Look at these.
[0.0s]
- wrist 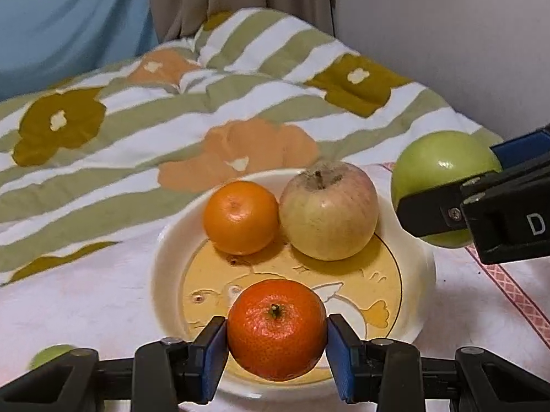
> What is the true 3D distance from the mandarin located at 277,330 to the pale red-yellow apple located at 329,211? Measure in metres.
0.148 m.
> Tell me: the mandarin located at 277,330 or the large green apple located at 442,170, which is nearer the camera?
The mandarin.
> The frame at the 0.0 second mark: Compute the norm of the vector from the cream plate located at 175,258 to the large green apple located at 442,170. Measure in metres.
0.214 m.
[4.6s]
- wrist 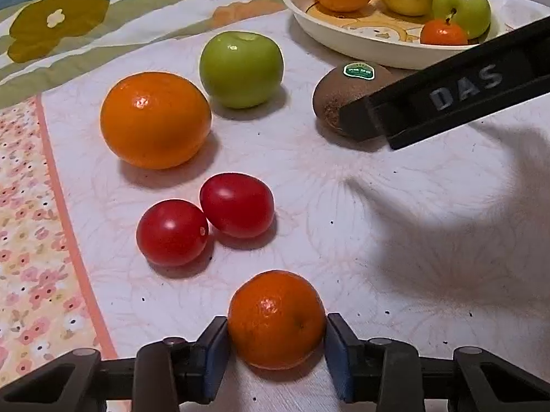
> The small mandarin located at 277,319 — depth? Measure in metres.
0.133 m.
